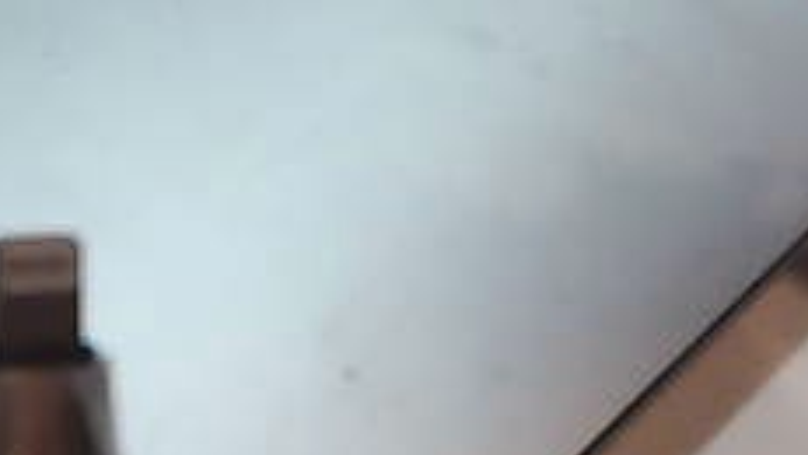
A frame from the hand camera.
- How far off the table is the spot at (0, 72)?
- It's 1.9 cm up.
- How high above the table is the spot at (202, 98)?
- It's 1.9 cm up.
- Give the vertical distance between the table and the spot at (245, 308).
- Its height is 1.9 cm.
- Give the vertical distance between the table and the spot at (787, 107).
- It's 1.9 cm up.
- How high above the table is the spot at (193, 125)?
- It's 1.9 cm up.
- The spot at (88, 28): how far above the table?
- Its height is 1.9 cm.
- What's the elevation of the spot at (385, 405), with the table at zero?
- It's 1.9 cm up.
